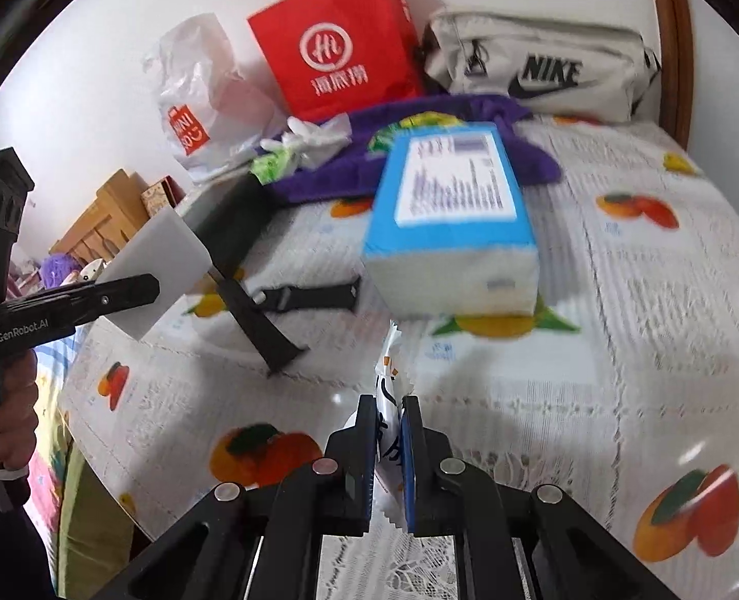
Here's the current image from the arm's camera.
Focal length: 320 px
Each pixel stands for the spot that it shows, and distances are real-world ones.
**Question:** How far are the point at <607, 368> and the point at <628, 189> from each other?
**Answer:** 20.2 cm.

**Question:** How far is the point at <250, 478> from where the picture was taken?
**Answer:** 15.4 cm.

**Question:** For this photo, is the point at <644, 193> or the point at <327, 403> closer to the camera?
**Answer:** The point at <327, 403>.

**Question:** how far is it the point at <644, 193> to the point at <409, 237>
**Answer:** 25.4 cm.

**Question:** For this photo, is the point at <607, 368> or the point at <628, 189> closer to the camera?
**Answer:** The point at <607, 368>.

